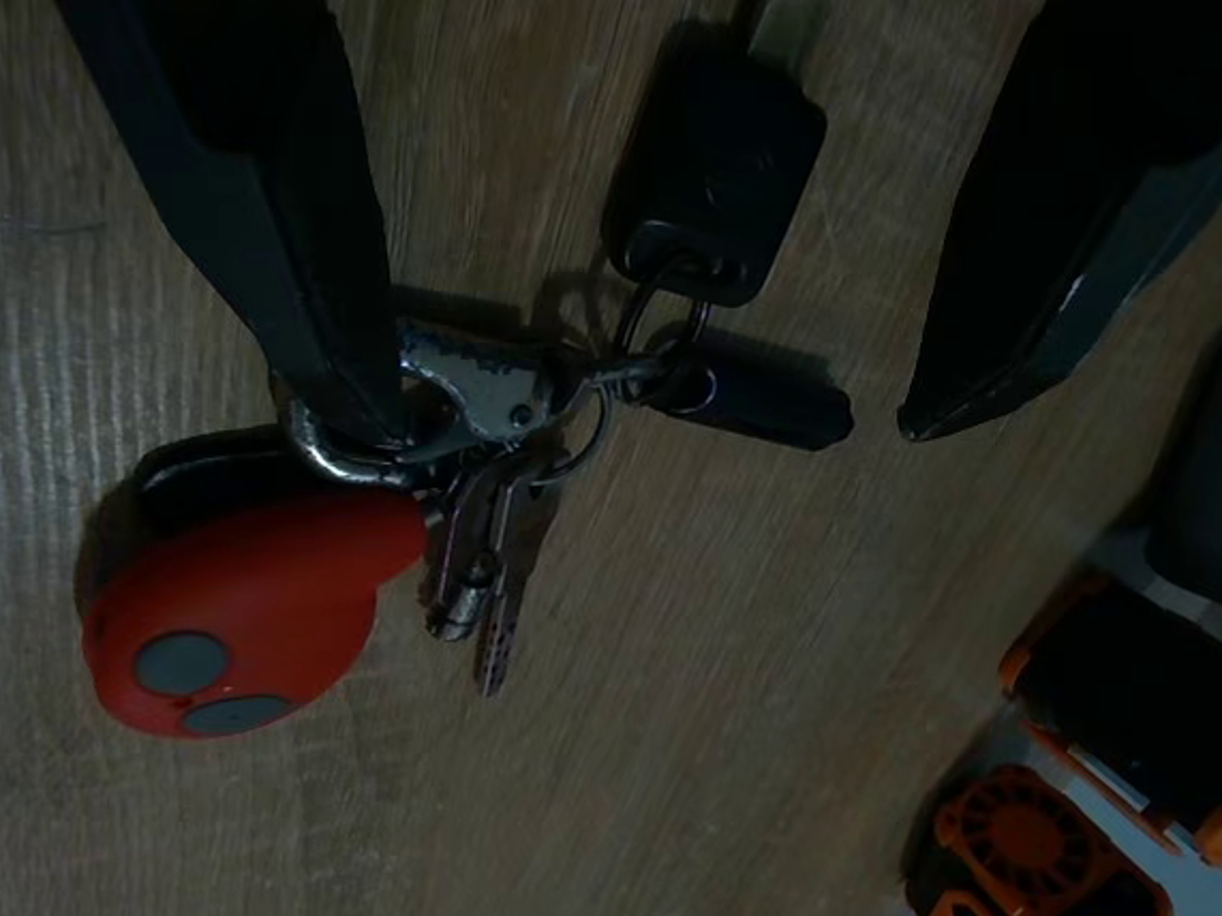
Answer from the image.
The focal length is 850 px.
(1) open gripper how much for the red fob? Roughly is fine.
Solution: 45 mm.
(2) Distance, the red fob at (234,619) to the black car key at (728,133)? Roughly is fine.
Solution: 97 mm.
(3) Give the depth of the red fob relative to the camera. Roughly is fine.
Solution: 115 mm.
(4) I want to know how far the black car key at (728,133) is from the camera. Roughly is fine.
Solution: 119 mm.
